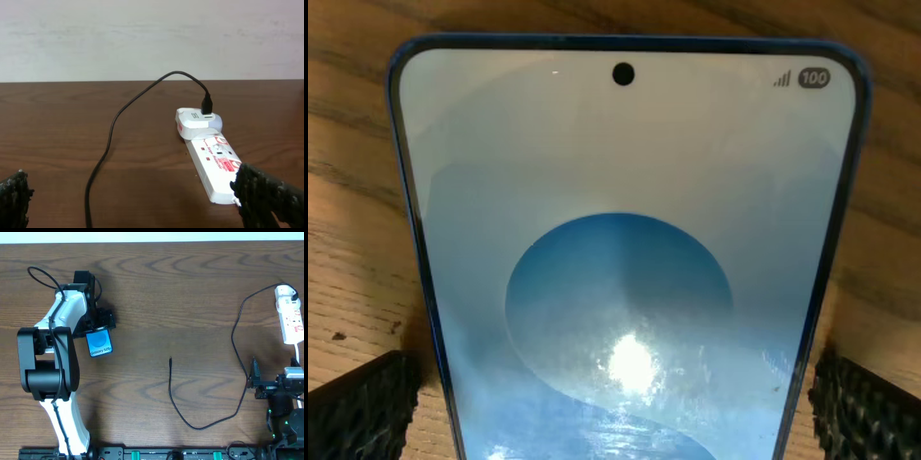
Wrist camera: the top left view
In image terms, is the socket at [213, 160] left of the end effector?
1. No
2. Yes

1

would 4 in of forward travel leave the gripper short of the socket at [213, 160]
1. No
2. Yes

2

